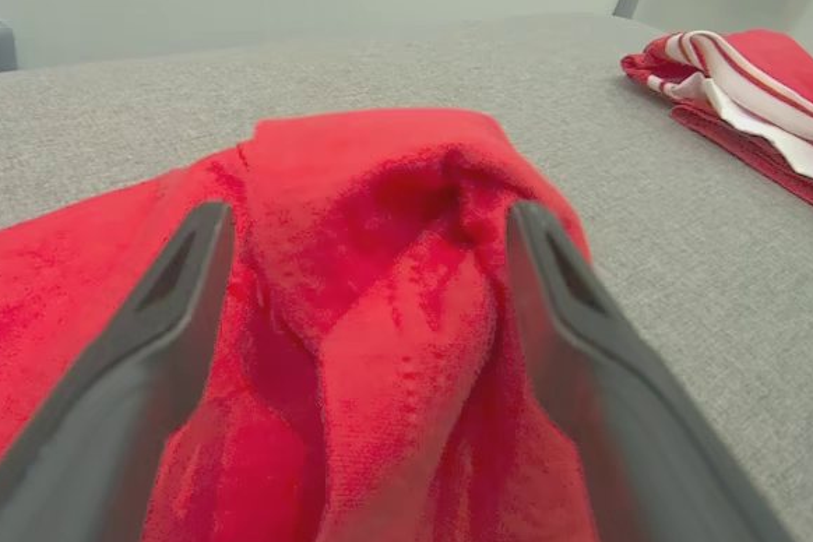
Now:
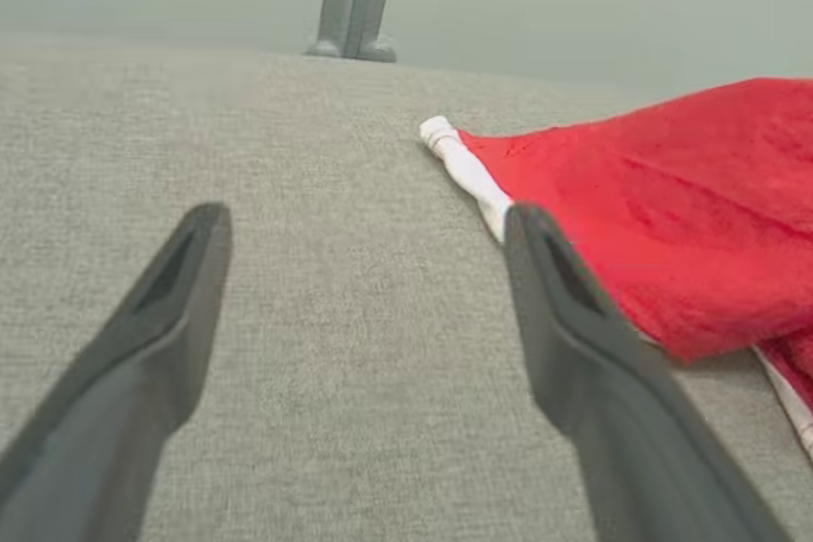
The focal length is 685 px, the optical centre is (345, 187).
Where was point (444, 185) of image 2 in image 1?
out of view
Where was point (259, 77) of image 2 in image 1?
out of view
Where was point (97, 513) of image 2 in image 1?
on the gripper
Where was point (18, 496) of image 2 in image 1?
on the gripper
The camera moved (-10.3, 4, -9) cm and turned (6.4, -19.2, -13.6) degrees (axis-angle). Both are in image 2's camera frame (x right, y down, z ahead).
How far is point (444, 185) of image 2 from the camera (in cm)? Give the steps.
In image 1: out of view, so can't triangulate
Depth by eye ≈ 30.3 cm
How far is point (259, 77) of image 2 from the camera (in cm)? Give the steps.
In image 1: out of view, so can't triangulate
Depth by eye ≈ 37.1 cm
